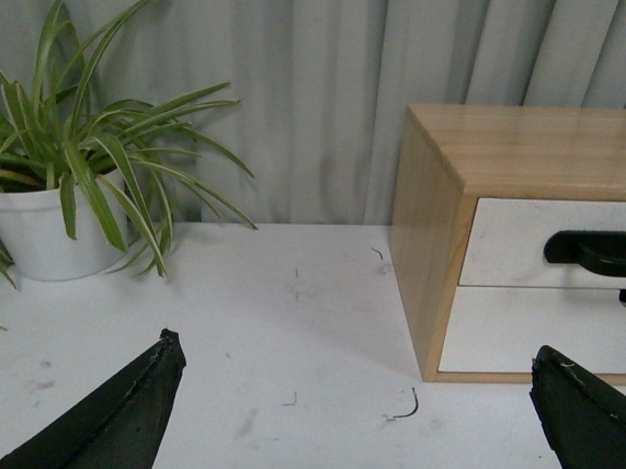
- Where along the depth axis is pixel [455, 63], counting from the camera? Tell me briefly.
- In this image, the depth of pixel [455, 63] is roughly 57.2 cm.
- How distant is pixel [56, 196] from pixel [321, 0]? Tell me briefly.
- The straight-line distance between pixel [321, 0] and pixel [56, 196] is 38.3 cm.
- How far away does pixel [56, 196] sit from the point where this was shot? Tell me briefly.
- Looking through the camera, pixel [56, 196] is about 48.0 cm away.
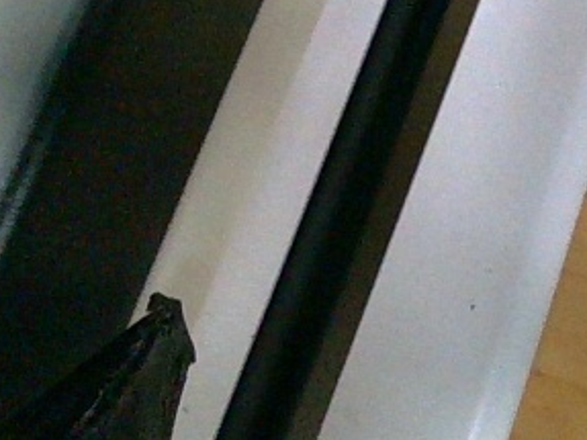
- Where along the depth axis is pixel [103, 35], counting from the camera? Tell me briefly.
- In this image, the depth of pixel [103, 35] is roughly 8.4 cm.
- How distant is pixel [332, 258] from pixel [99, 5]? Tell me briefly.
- The straight-line distance between pixel [99, 5] and pixel [332, 258] is 3.8 cm.
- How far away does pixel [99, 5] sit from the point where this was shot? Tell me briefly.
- Looking through the camera, pixel [99, 5] is about 8.4 cm away.
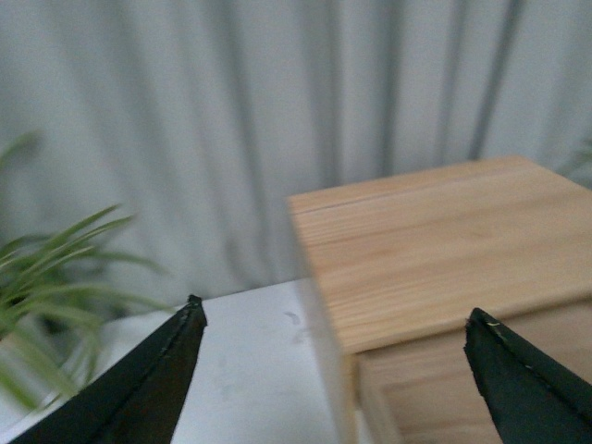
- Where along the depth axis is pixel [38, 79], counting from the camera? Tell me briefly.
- In this image, the depth of pixel [38, 79] is roughly 41.8 cm.
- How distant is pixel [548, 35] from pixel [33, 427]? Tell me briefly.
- The straight-line distance between pixel [33, 427] and pixel [548, 35] is 66.1 cm.
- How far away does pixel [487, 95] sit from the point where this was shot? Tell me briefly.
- Looking through the camera, pixel [487, 95] is about 53.3 cm away.
